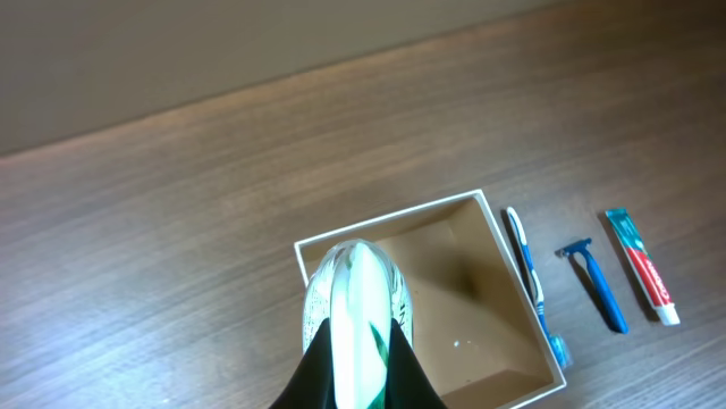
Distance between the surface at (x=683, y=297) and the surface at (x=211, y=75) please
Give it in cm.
63.5 cm
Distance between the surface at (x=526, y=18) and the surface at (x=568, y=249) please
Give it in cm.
36.0 cm
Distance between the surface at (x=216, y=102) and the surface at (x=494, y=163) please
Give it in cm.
36.9 cm
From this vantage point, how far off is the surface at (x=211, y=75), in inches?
17.3 in
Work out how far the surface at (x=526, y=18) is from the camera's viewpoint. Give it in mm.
562 mm
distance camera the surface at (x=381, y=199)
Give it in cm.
45.2 cm
